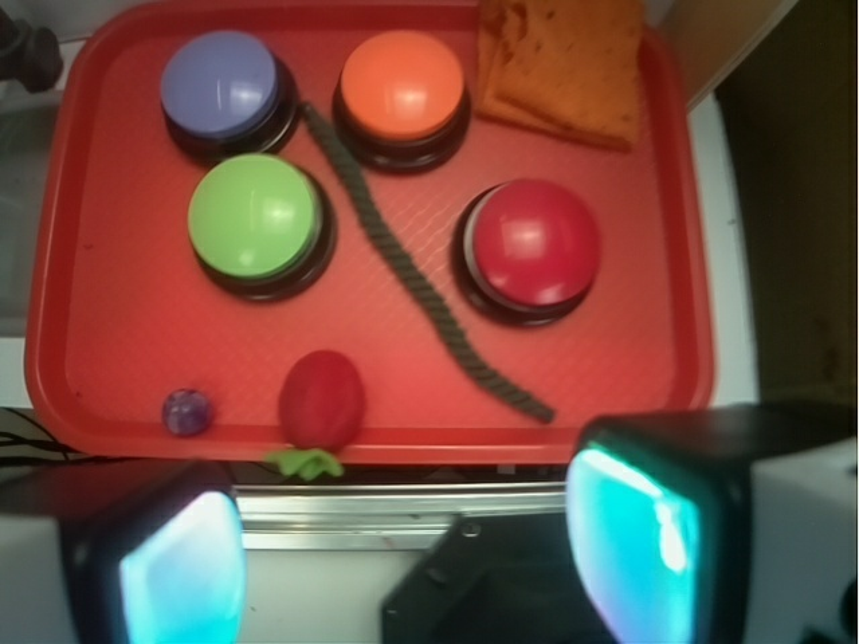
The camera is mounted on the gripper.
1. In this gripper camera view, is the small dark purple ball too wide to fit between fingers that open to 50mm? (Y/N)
N
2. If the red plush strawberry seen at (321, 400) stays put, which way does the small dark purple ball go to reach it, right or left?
right
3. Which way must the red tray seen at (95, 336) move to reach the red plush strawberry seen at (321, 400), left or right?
right
